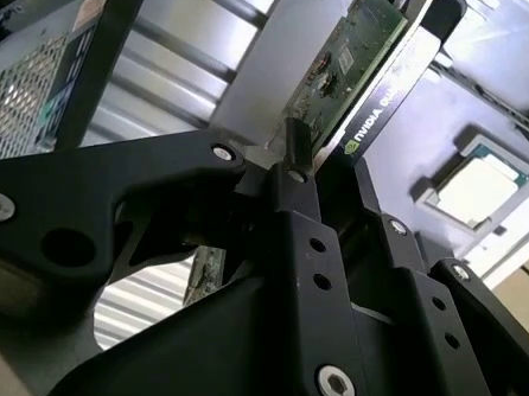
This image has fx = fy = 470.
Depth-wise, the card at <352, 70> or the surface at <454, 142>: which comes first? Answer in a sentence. The card at <352, 70> is closer to the camera.
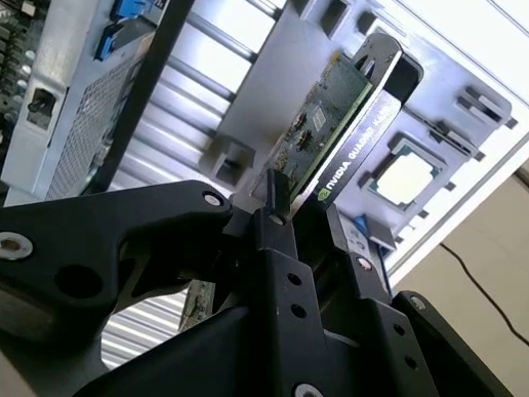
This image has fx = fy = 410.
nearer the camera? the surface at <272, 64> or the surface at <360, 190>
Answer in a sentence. The surface at <272, 64> sits closer.
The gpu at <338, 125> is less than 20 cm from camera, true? yes
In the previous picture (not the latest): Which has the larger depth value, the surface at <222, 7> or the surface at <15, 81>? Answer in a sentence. My answer is the surface at <222, 7>.
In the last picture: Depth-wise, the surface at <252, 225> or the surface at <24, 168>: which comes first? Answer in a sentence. That would be the surface at <252, 225>.
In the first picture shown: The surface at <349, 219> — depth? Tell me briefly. Estimated at 13.0 cm.
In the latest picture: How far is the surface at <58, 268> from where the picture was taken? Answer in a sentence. It's about 6.7 cm away.
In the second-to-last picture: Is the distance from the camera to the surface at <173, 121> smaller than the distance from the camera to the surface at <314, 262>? no
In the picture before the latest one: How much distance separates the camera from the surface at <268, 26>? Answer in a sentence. It's about 26.2 cm away.
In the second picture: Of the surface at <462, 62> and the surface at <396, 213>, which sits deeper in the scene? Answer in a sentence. It would be the surface at <396, 213>.
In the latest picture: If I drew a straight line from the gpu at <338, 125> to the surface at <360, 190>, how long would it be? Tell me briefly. approx 28.1 cm
